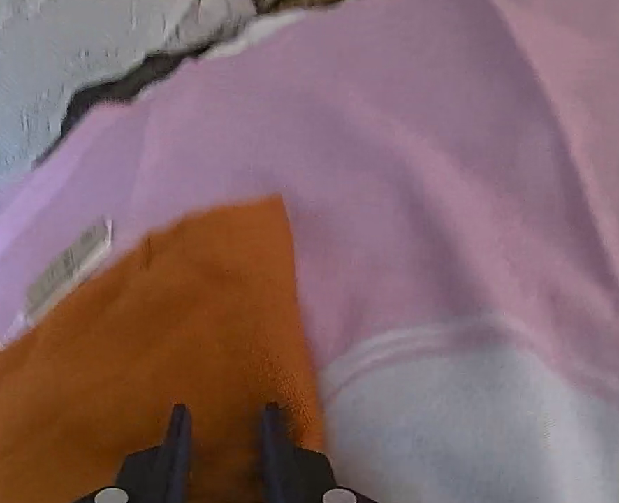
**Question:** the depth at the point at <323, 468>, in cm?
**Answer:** 8.6 centimeters

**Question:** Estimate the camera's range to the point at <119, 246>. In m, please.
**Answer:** 0.237 meters

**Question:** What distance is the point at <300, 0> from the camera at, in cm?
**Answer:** 40.2 centimeters

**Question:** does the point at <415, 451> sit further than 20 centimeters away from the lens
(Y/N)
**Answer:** N

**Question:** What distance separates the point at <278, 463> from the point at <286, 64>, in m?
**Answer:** 0.242 meters

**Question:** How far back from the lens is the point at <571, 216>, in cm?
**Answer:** 12.5 centimeters

